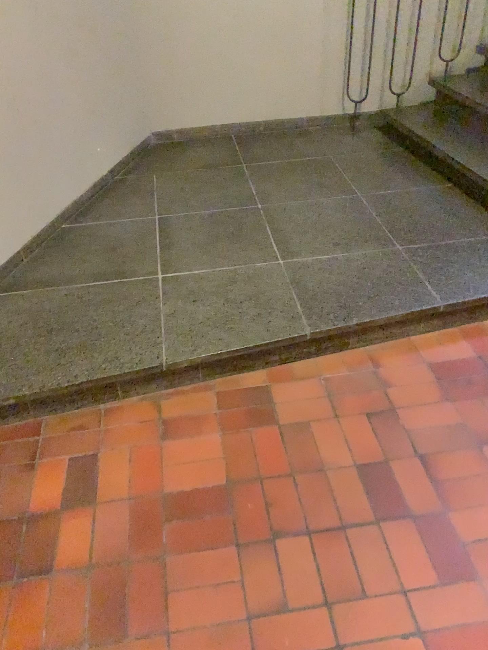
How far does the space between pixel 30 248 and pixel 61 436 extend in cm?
109

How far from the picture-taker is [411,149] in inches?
132

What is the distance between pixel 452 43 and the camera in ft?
11.9

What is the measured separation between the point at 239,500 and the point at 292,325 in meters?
0.70

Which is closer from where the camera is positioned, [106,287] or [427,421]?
[427,421]

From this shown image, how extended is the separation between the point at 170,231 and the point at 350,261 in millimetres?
915

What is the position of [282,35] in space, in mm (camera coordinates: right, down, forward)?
(252, -1817, 3467)

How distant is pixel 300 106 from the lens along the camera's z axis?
3.75 m

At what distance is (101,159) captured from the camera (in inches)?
123

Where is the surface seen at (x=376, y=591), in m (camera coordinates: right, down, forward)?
(0.35, 0.71, 1.40)

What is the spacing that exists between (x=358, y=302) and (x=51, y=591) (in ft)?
4.73

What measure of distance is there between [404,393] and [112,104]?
2322 millimetres

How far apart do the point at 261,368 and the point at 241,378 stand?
0.09m

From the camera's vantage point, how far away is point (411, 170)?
3.20 m

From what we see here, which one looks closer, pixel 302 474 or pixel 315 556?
pixel 315 556

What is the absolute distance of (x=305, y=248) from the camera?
98.8 inches

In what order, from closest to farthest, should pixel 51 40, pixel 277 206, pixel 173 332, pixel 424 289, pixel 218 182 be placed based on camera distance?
pixel 173 332
pixel 424 289
pixel 51 40
pixel 277 206
pixel 218 182

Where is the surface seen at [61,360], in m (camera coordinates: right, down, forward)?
(-0.66, 0.15, 1.96)

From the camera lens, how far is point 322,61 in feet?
11.8

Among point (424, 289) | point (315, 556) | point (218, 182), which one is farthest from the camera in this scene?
point (218, 182)

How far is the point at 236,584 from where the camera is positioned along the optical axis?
1432 millimetres

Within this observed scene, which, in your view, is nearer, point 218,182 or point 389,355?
point 389,355

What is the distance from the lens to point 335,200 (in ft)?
9.52
